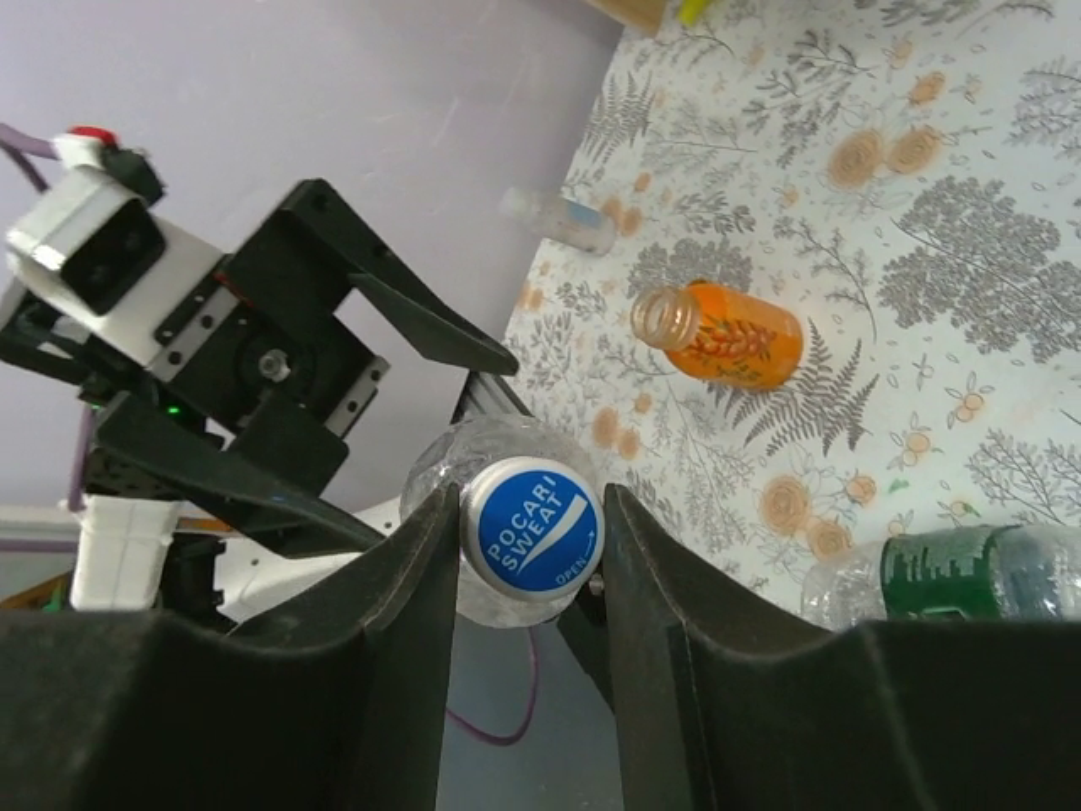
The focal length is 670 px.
Going by the picture, should the slim orange bottle at column 722, row 337 be shifted right or left to make it more off-centre?
Answer:
right
If a background remover erased everything farther away than the nearer of the white cap at column 531, row 514 and the slim orange bottle at column 722, row 337, would the white cap at column 531, row 514 survive?
Answer:
yes
Would the slim orange bottle at column 722, row 337 be on the right or left hand side of a person looking over the camera's shoulder?
Answer:
right
A robot ignoring depth compares the image sizes of the white cap at column 531, row 514 and the labelled bottle at column 558, row 218. Would it underestimate or overestimate the true size of the labelled bottle at column 558, row 218 relative to the white cap at column 531, row 514?
Answer:
underestimate
Suppose you tipped the photo onto its side so its top edge faced right. Which of the slim orange bottle at column 722, row 337 or the white cap at column 531, row 514 would sit nearer the right edge?
Answer:
the slim orange bottle
